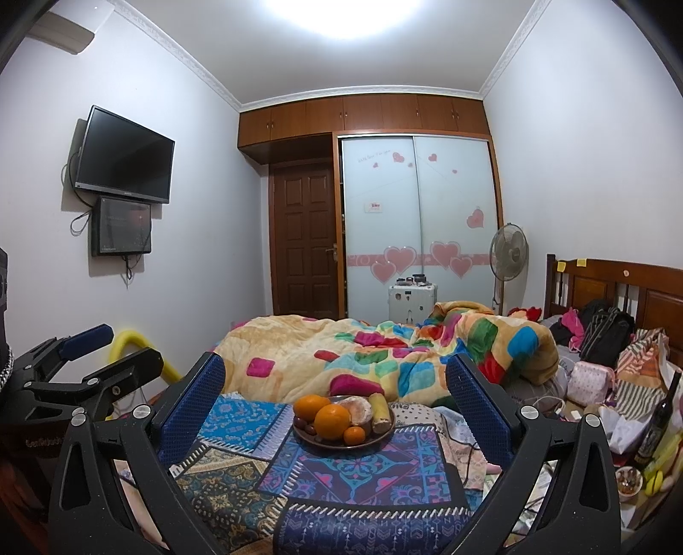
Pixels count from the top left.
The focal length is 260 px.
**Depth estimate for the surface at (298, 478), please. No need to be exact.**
0.32 m

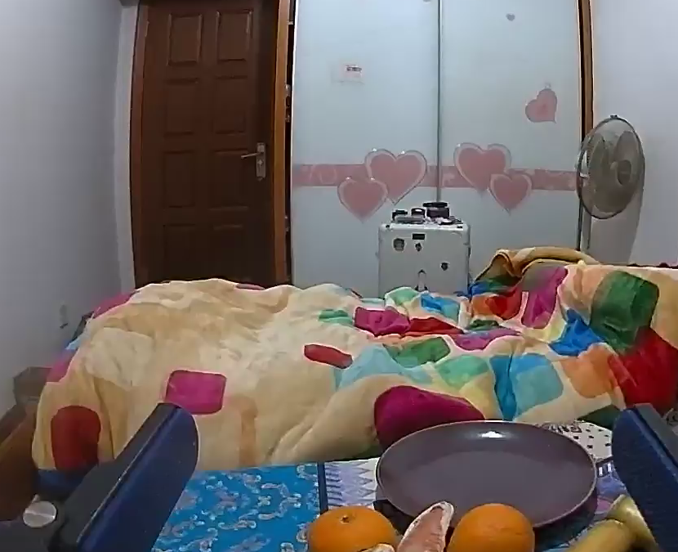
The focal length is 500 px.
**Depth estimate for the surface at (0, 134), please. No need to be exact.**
1.46 m

